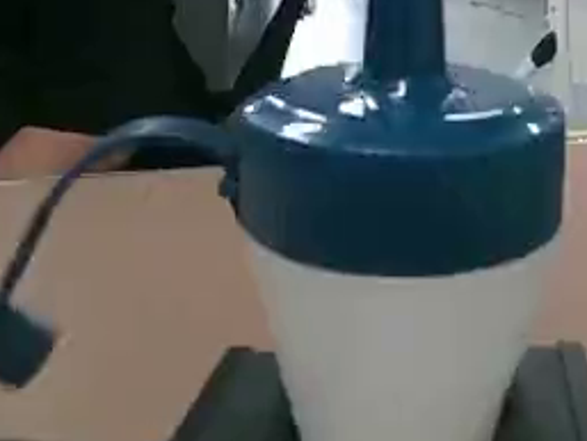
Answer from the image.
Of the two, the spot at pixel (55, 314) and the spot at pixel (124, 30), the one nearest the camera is the spot at pixel (55, 314).
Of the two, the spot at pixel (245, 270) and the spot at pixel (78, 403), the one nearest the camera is the spot at pixel (78, 403).
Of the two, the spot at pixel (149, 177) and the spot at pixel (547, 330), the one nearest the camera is the spot at pixel (547, 330).
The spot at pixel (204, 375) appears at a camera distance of 0.350m.
